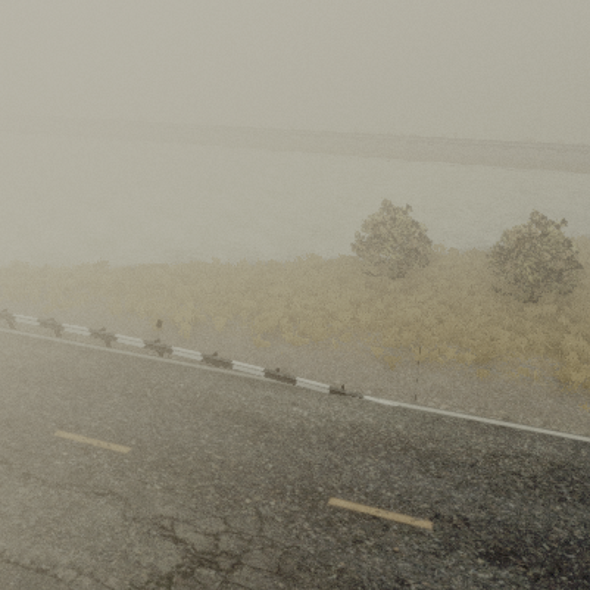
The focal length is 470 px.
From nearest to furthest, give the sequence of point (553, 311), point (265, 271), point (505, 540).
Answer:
point (505, 540) → point (553, 311) → point (265, 271)

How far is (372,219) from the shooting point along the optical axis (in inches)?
716

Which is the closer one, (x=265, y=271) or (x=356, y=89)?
(x=265, y=271)

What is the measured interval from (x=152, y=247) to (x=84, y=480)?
15.7m

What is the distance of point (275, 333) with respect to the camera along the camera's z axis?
16442 millimetres

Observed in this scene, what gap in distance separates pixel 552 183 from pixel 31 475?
1288 inches

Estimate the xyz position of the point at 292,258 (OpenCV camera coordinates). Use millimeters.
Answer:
(-19, -1636, 22654)

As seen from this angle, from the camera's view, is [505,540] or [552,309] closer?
[505,540]

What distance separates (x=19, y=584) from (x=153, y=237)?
19.5 meters

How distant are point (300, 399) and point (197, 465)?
3280 mm

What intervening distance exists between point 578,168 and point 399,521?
107 ft

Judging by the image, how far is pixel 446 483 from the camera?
32.4ft

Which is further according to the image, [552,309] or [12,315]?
[12,315]

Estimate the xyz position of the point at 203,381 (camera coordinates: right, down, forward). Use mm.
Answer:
(-2609, 2606, 14060)

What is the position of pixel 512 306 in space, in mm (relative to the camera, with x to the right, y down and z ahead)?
(8077, 446, 16600)

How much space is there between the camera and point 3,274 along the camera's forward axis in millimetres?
21003

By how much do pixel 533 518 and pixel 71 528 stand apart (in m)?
9.64

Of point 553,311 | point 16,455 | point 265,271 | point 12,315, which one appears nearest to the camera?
point 16,455
